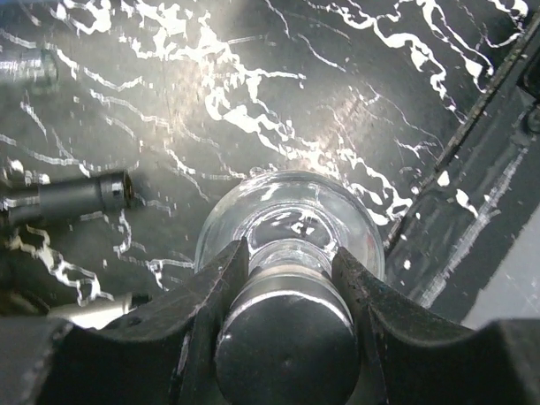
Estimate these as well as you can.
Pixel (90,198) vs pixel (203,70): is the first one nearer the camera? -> Yep
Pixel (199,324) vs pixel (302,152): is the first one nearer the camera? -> Yep
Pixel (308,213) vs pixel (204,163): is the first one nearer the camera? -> Yep
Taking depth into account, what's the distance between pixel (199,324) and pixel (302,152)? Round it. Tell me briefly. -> Just about 11 inches.
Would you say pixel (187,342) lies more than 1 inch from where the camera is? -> Yep
